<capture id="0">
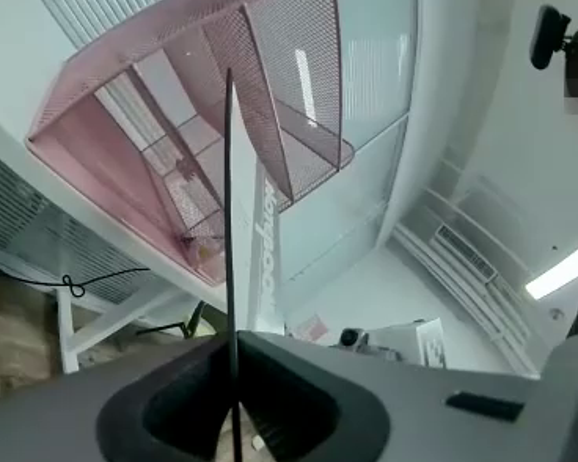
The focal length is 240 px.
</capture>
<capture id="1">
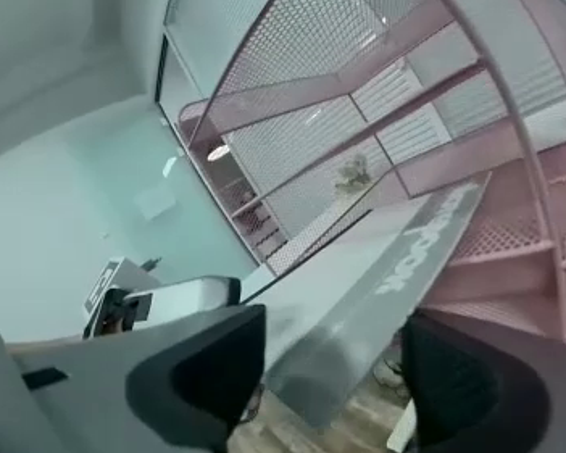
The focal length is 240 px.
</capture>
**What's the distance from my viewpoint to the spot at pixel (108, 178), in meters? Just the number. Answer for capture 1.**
1.826

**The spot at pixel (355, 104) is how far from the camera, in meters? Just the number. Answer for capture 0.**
1.166

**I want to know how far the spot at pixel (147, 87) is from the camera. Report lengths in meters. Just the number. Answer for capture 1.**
1.928

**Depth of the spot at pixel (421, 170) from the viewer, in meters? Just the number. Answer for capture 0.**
2.384

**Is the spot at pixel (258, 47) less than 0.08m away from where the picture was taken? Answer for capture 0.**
no

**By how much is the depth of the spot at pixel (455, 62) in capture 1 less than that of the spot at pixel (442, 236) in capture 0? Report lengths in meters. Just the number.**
2.293

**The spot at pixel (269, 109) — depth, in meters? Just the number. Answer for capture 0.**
0.176

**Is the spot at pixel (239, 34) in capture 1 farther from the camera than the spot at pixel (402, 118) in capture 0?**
no

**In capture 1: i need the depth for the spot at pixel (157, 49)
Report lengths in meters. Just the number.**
1.463

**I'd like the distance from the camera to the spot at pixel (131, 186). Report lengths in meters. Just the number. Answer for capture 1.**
1.883

